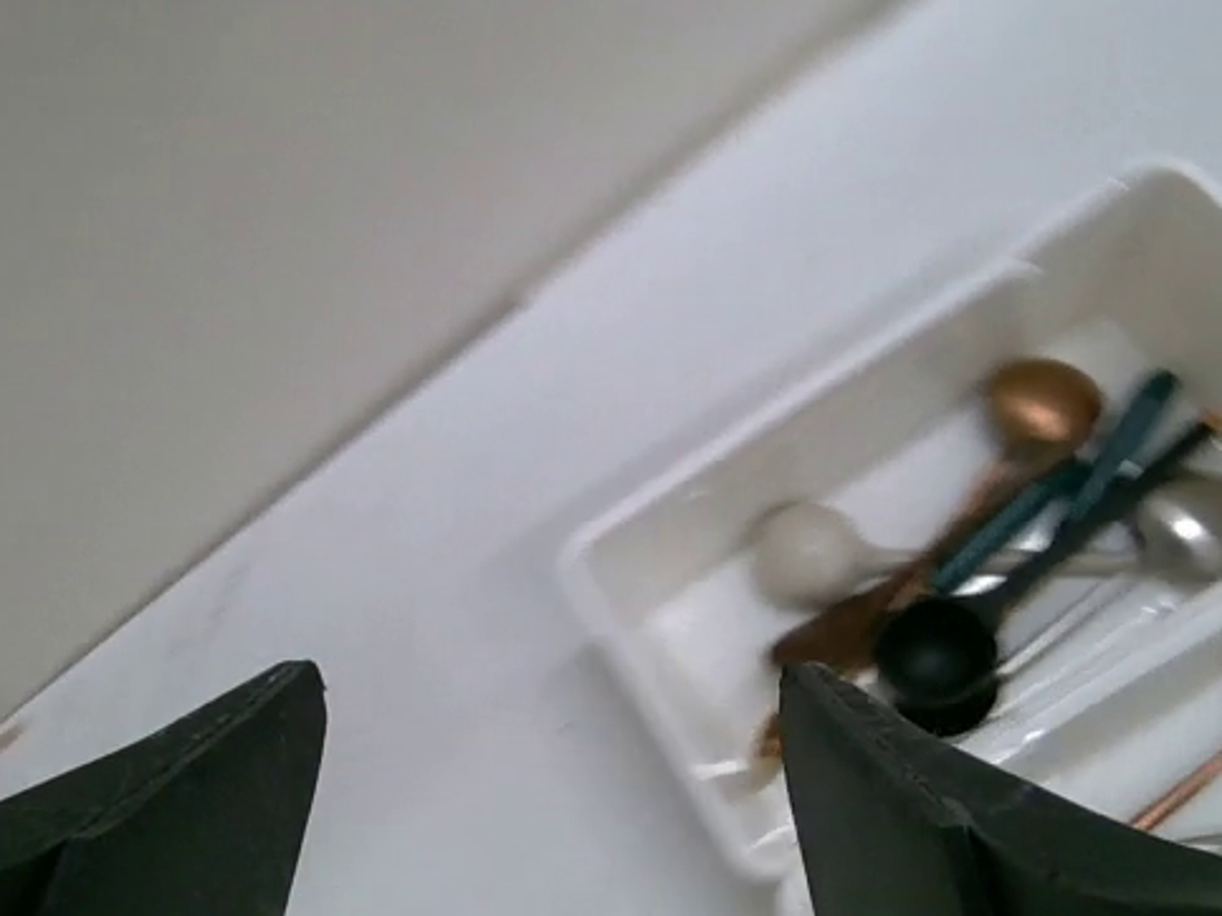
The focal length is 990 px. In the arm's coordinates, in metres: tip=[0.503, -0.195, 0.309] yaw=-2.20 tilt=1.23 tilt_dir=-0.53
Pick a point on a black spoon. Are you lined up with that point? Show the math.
Black spoon: at (942, 651)
Spot straight below the gripper: (732, 808)
Offset right in the picture ≈ 0.078 m
Offset up in the picture ≈ 0.062 m
Picture right, in the arm's axes = (cos(yaw), sin(yaw)) = (cos(-2.20), sin(-2.20)) = (-0.589, -0.808)
Picture up, in the arm's axes = (-sin(yaw), cos(yaw)) = (0.808, -0.589)
Move = offset right × picture right + offset up × picture up = 0.078 × (-0.589, -0.808) + 0.062 × (0.808, -0.589) = (0.004, -0.100) m
Goal = tip + move = (0.503, -0.195) + (0.004, -0.100) = (0.507, -0.295) m
Length of the move = √(0.004² + (-0.100)²) = 0.100 m
Lined up (within 0.02 m)? 0.100 ≥ 0.02, so no
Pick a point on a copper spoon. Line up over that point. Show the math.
Copper spoon: at (1043, 403)
Spot straight below the gripper: (732, 808)
Offset right in the picture ≈ 0.132 m
Offset up in the picture ≈ 0.167 m
Picture right, in the arm's axes = (cos(yaw), sin(yaw)) = (cos(-2.20), sin(-2.20)) = (-0.589, -0.808)
Picture up, in the arm's axes = (-sin(yaw), cos(yaw)) = (0.808, -0.589)
Move = offset right × picture right + offset up × picture up = 0.132 × (-0.589, -0.808) + 0.167 × (0.808, -0.589) = (0.057, -0.205) m
Goal = tip + move = (0.503, -0.195) + (0.057, -0.205) = (0.560, -0.400) m
Length of the move = √(0.057² + (-0.205)²) = 0.213 m
Lined up already (within 0.02 m)? 0.213 ≥ 0.02, so no
